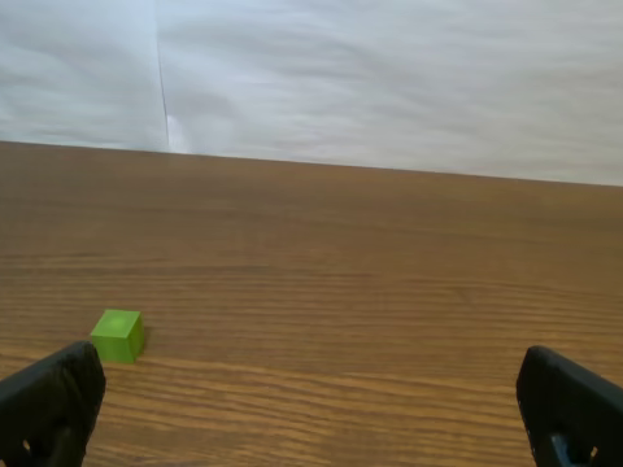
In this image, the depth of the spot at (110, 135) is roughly 63.5 centimetres.
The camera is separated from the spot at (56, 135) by 64.0 centimetres.
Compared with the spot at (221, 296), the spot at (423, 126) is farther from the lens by 22.7 centimetres.
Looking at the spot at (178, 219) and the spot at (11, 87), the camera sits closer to the spot at (178, 219).
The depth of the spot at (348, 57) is 55.9 centimetres.
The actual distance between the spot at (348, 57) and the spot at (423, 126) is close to 14.3 centimetres.
